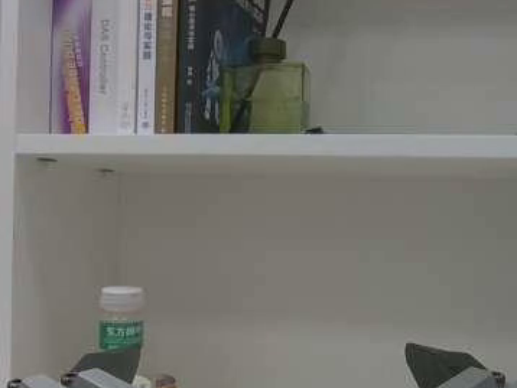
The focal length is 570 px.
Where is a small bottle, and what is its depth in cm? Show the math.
Position in the image: (122, 302)
Edge pixels: (100, 318), (142, 318)
Span in the image = 142 − 100 = 42 px
Real span ≈ 3.9 cm
Depth = focal length × real span ÷ span in the image = 570 × 3.9 ÷ 42 = 52.9 cm
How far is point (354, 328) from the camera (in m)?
0.695
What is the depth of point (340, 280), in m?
0.698
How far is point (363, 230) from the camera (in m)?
0.692
